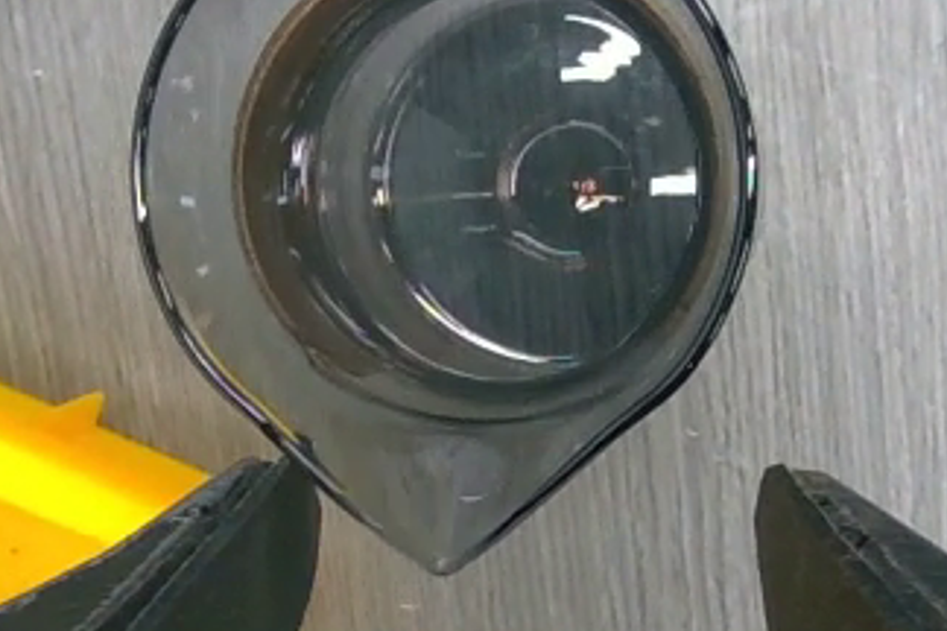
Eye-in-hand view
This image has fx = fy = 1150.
How much more must the gripper move forward for its fingers to be level with the yellow tray near (21, 486)? A rough figure will do.
4 cm.

Tell me the sideways offset of the yellow tray near (21, 486) relative to the end effector. A rough figure will do.
Left by 10 cm.

